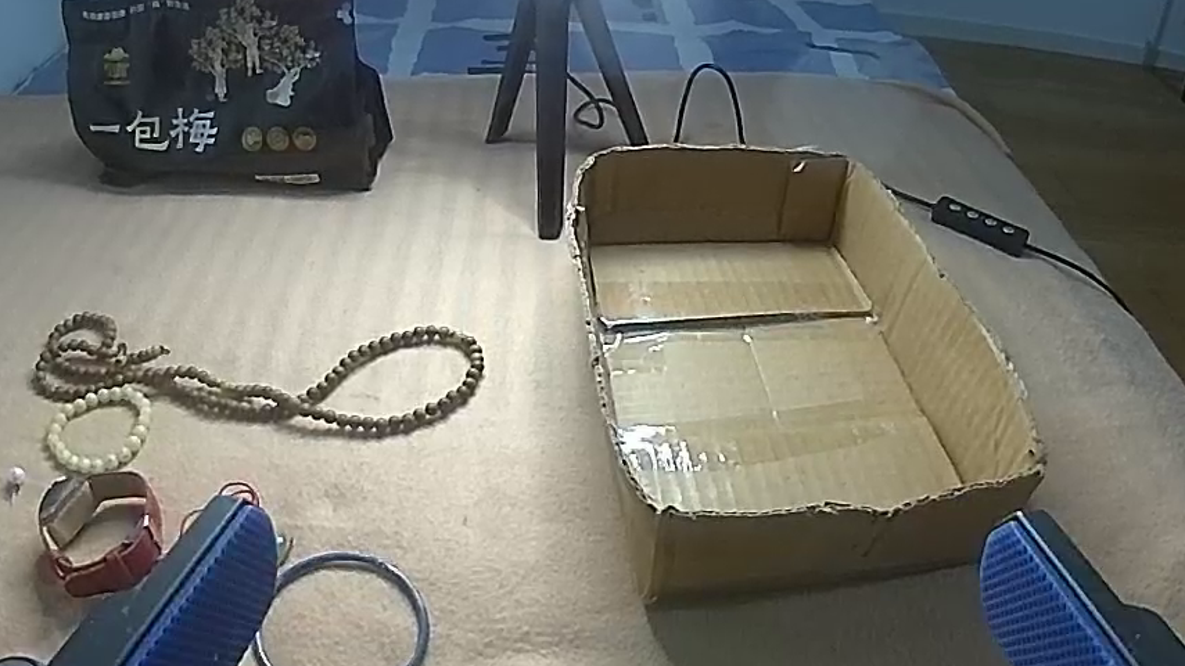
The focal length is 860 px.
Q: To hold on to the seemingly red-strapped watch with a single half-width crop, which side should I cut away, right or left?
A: Right
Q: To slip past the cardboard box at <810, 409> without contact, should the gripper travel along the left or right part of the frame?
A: Left
